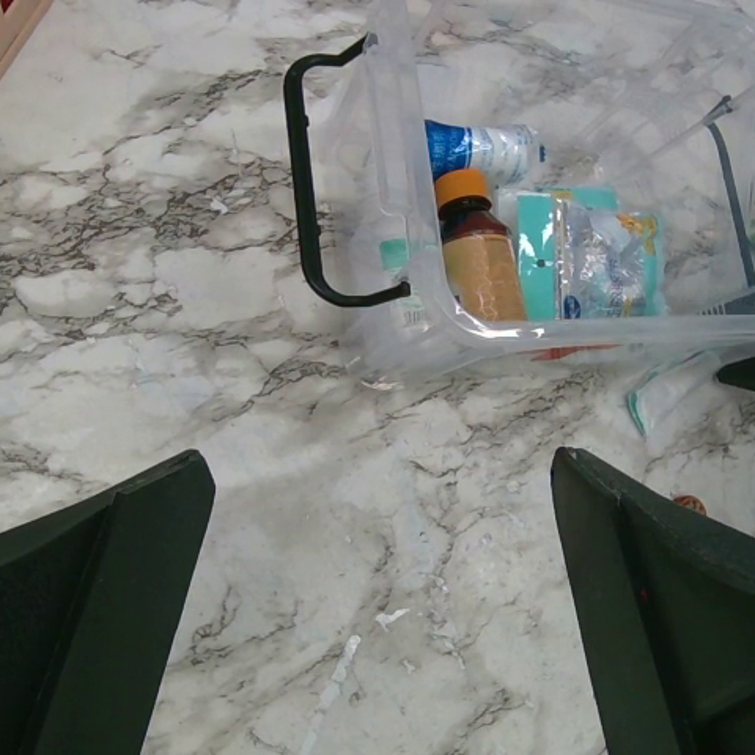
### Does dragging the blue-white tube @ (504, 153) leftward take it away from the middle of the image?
no

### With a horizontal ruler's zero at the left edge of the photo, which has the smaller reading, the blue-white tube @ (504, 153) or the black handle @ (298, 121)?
the black handle

